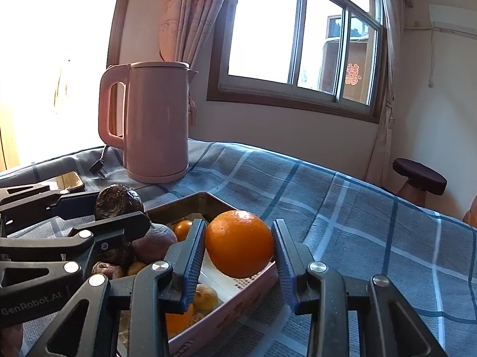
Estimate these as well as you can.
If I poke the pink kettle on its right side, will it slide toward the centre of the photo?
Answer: no
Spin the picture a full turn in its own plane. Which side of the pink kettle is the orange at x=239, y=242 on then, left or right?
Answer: right
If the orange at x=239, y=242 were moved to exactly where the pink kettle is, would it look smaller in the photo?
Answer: yes
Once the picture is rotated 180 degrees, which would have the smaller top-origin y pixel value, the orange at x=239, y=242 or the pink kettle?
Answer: the orange
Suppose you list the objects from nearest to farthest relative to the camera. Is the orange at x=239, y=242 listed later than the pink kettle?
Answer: no
